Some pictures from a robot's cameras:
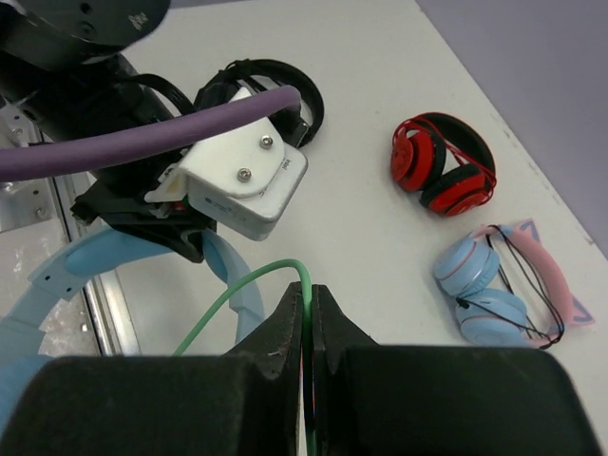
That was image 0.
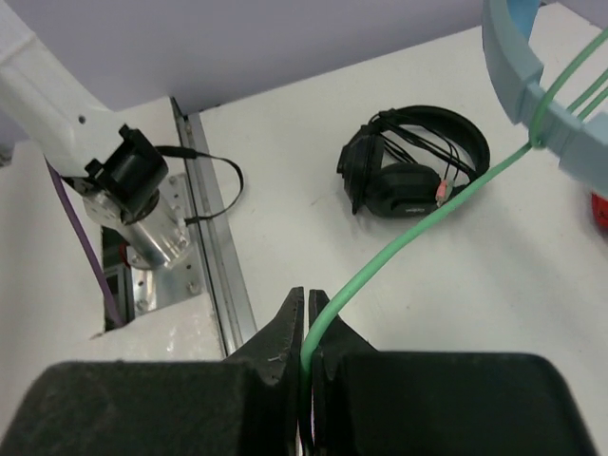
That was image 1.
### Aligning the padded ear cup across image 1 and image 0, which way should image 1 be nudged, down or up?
Down

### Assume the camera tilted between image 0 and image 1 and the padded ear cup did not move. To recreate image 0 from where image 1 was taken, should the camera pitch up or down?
Up

